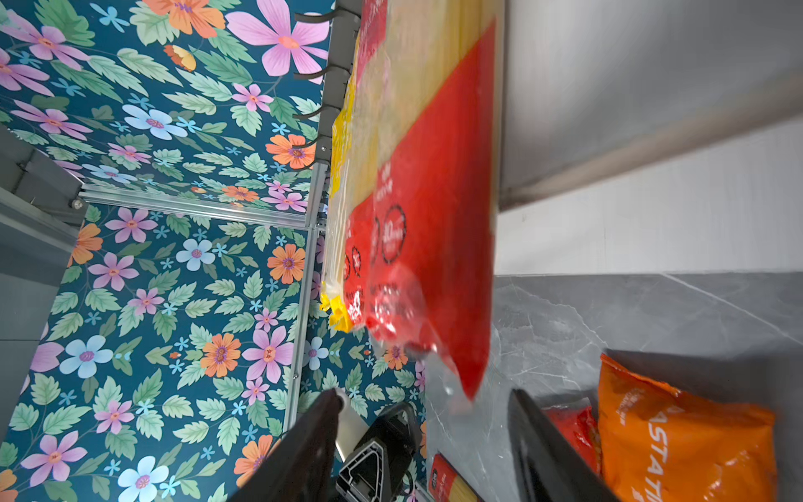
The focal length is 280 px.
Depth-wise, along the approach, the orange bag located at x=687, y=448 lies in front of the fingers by 9.0 cm.
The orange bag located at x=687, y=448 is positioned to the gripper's right.
